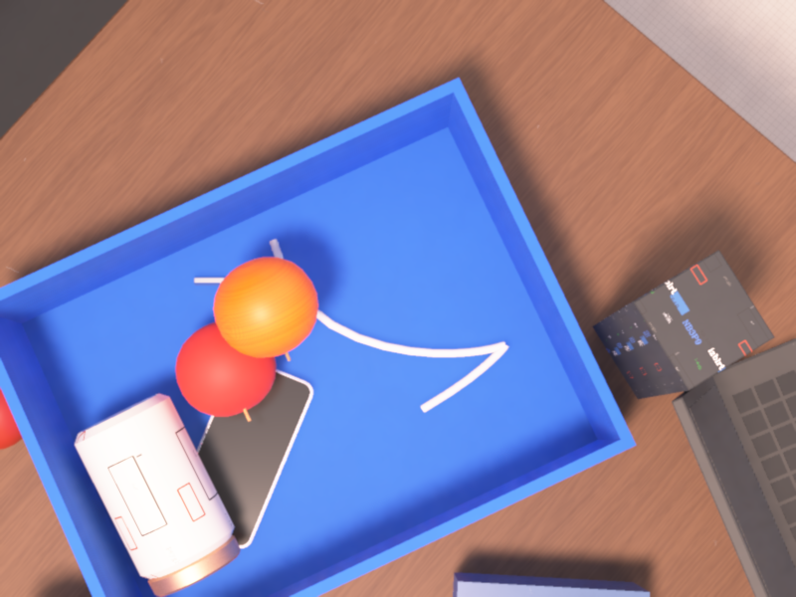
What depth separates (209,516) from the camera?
1060mm

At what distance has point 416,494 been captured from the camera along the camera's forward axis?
1.14m

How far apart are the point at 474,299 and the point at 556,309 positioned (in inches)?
4.87

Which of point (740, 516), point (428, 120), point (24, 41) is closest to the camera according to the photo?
point (740, 516)

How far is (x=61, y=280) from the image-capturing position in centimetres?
105.9

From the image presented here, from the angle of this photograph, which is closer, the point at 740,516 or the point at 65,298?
the point at 740,516

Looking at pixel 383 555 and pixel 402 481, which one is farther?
pixel 402 481

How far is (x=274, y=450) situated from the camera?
44.49 inches

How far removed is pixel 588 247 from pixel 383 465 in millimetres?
244

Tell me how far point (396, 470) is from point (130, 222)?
0.30m

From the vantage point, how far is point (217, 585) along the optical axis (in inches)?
44.39

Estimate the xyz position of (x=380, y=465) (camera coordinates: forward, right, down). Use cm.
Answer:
(113.7, -1.4, 13.4)

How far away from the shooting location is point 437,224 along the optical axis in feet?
3.79

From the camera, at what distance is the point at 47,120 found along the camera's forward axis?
116.8 centimetres

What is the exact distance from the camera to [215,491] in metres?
1.08

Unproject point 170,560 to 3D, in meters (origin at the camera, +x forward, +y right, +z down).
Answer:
(1.046, -0.168, 0.194)

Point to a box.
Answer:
[684,329]

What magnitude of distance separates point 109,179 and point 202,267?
0.11 m
